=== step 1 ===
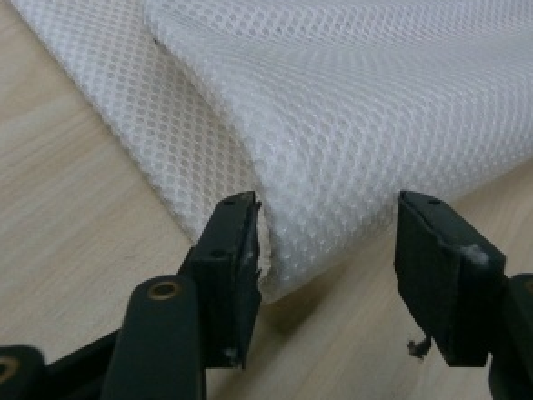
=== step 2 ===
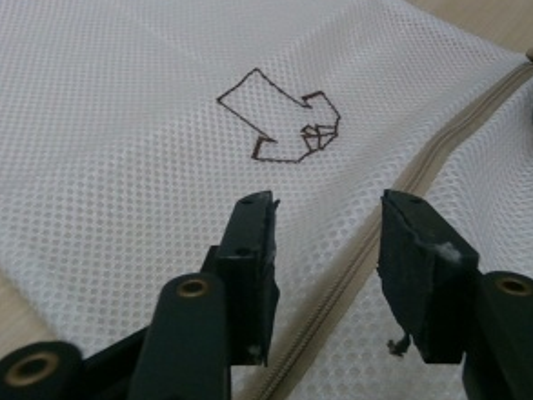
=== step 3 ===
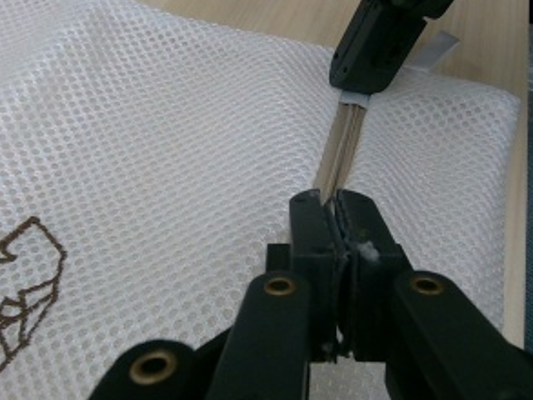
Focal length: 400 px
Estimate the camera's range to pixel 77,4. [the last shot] About 7.6 inches
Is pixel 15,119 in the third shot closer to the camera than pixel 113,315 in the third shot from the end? No
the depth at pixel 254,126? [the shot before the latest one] About 8.3 inches
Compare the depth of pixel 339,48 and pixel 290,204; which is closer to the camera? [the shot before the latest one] Pixel 290,204
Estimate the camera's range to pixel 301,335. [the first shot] About 4.8 inches
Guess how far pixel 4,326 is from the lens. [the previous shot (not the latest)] About 6.0 inches
